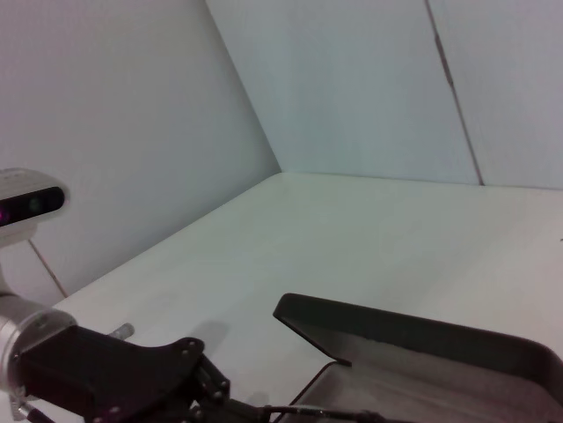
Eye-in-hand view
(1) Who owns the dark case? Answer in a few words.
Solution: Can't tell from the photo
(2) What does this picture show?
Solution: An open dark case with a grey interior sits on a white surface in front of pale walls, with a black robotic arm or gripper and a camera-like device at the left.
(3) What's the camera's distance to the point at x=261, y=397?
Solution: 37.6cm.
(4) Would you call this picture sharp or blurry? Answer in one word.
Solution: Blurry
